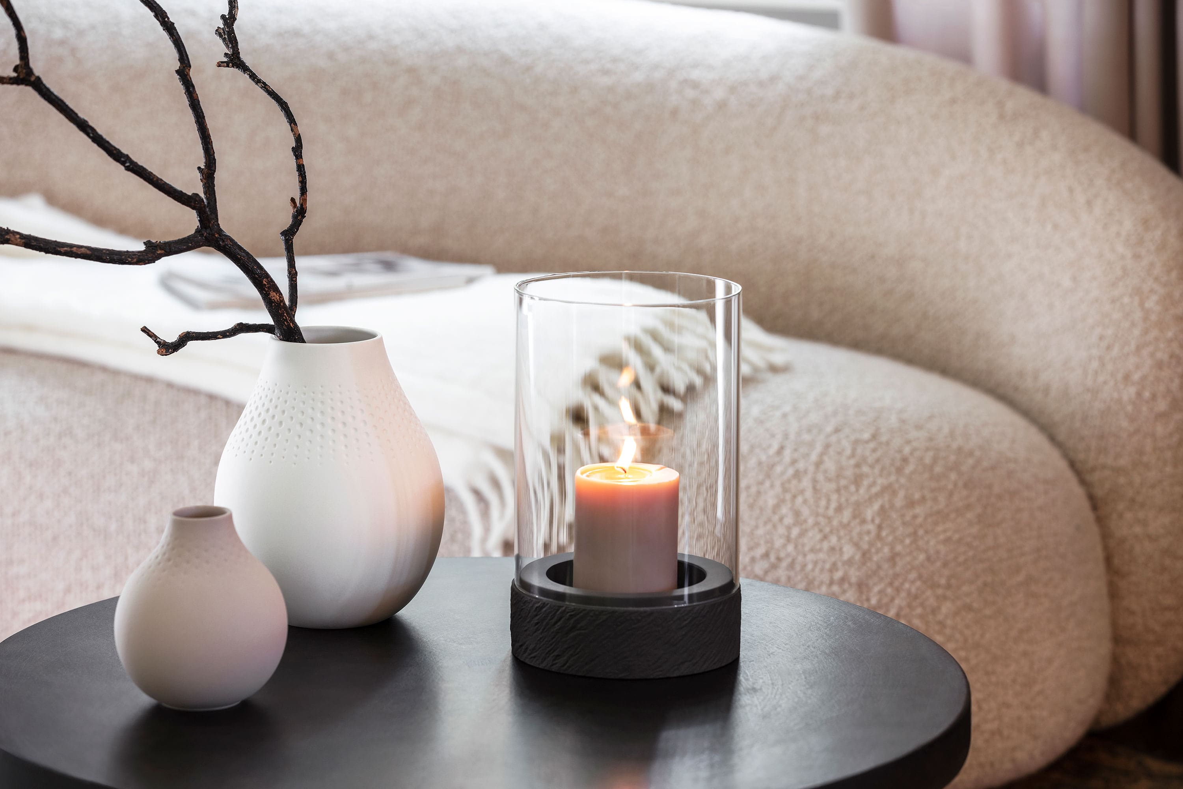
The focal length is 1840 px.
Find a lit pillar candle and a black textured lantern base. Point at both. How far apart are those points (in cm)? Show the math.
Lit pillar candle: at (626, 526), depth: about 124.7 cm
Black textured lantern base: at (624, 622), depth: about 123.0 cm
Offset in the image plane: about 6.3 cm
Depth offset = 124.7 - 123.0 = 1.7 cm
Total distance = sqrt(offset in the image plane^2 + depth offset^2) = sqrt(6.3^2 + 1.7^2) = 6.5 cm
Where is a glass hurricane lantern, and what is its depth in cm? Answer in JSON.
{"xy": [627, 474], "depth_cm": 127.4}
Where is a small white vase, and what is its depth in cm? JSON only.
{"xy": [335, 480], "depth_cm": 130.3}
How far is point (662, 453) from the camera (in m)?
1.30
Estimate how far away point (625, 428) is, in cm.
128.6
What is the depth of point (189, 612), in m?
1.17
